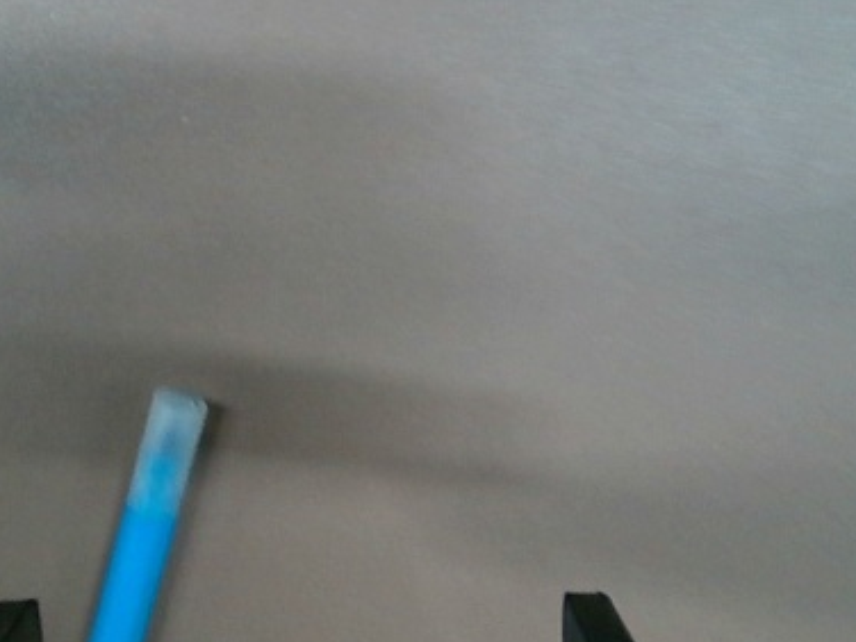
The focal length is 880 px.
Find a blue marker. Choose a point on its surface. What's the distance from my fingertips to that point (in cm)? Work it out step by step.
Where the fingertips would meet: at (304, 611), depth ≈ 16.4 cm
Blue marker: at (135, 618), depth ≈ 25.6 cm
Ahead = object depth - fingertip depth = 25.6 - 16.4 = 9.2 cm
Right of the fingertips ≈ -5.5 cm
Down from the fingertips ≈ 3.6 cm
Total distance = √(ahead² + right² + down²) = √(9.2² + (-5.5)² + 3.6²) = 11.3 cm
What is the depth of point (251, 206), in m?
0.24
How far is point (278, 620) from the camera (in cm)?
26.5
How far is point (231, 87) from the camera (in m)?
0.23
